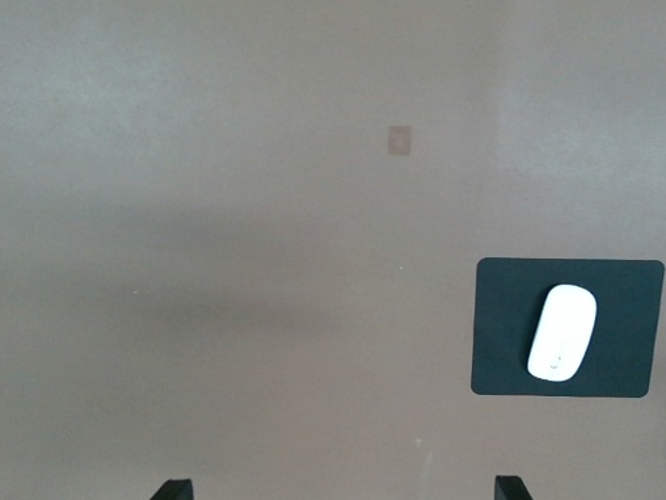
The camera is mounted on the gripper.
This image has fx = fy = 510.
The object referred to as the white mouse is roughly 11.0 centimeters long.
The span of the white mouse from edge to edge is 6.0 centimeters.
The white mouse is at a depth of 55.7 centimeters.
